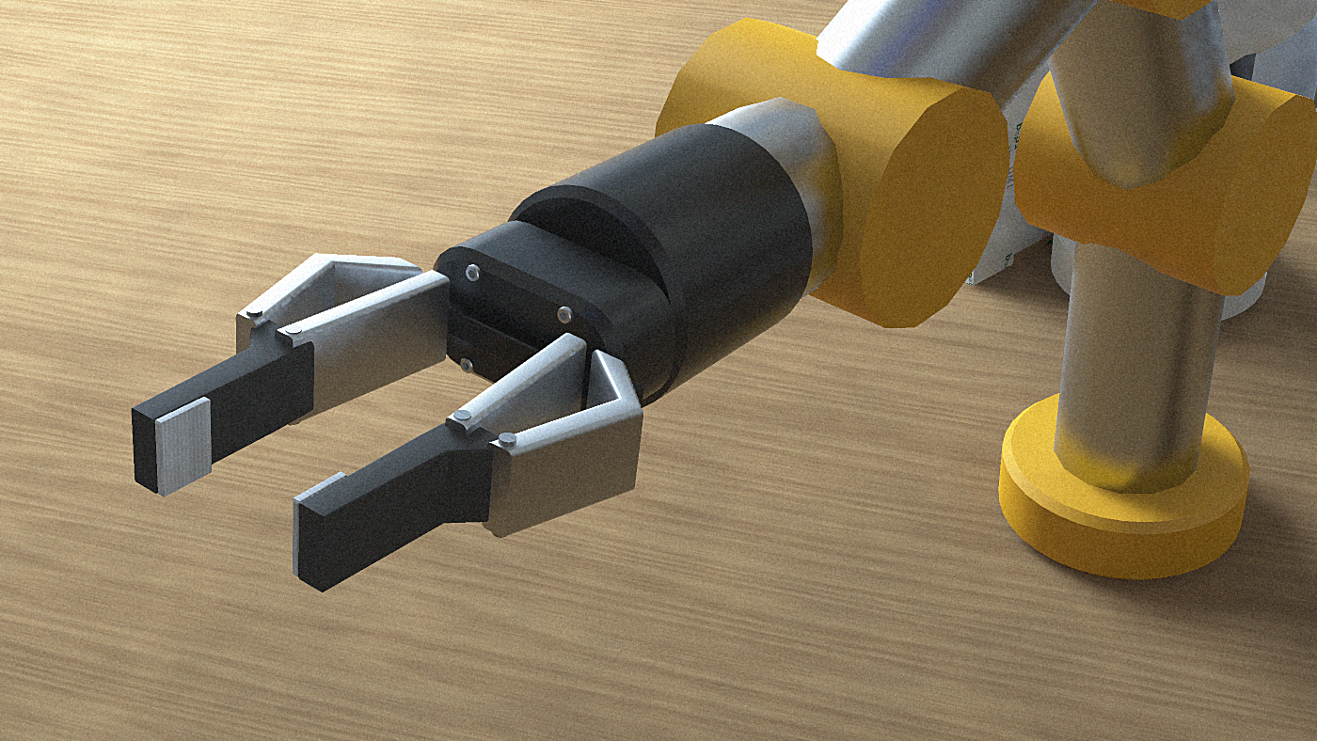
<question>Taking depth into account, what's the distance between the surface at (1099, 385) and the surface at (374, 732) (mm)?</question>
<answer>357</answer>
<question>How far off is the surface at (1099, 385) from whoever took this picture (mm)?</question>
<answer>807</answer>
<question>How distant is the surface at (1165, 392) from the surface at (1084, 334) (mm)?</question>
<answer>44</answer>
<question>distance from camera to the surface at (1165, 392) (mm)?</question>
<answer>799</answer>
